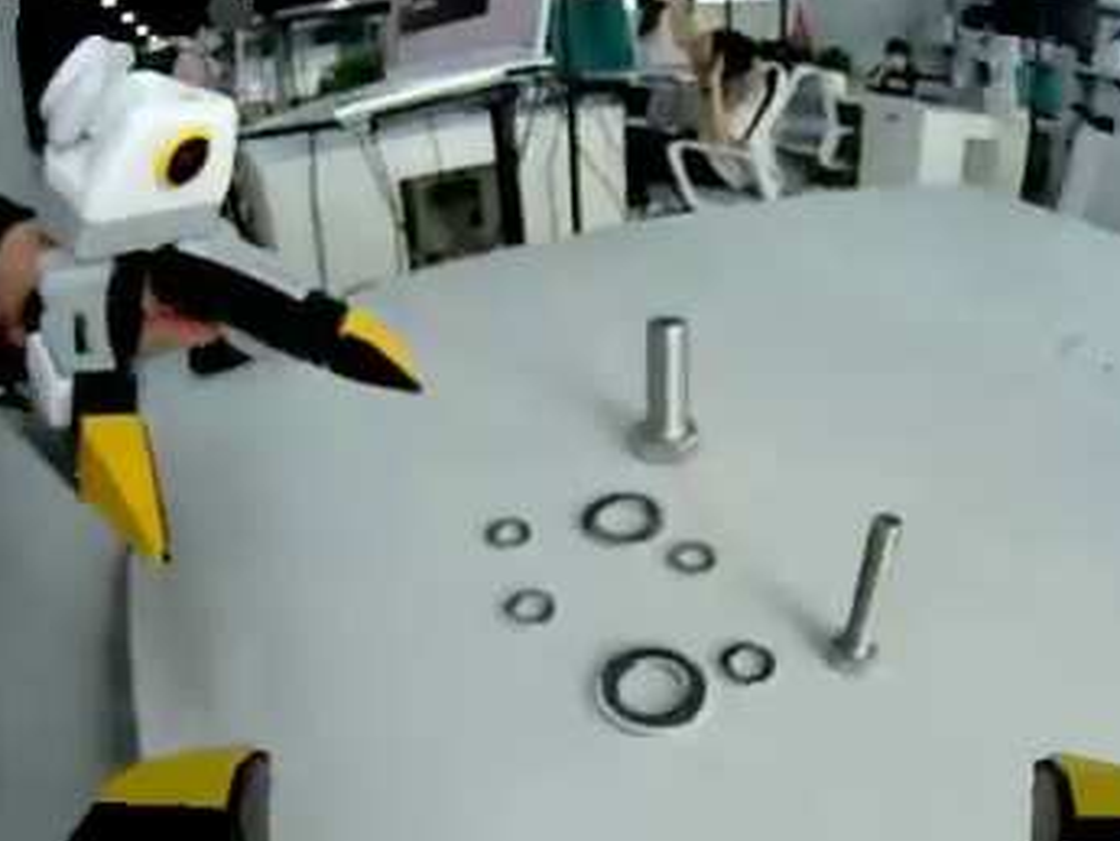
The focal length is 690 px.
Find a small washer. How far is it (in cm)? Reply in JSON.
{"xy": [618, 517], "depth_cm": 28.9}
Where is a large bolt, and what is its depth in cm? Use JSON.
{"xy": [670, 436], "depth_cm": 31.7}
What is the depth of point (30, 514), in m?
0.298
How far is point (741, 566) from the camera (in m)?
0.261
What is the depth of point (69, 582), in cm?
25.1
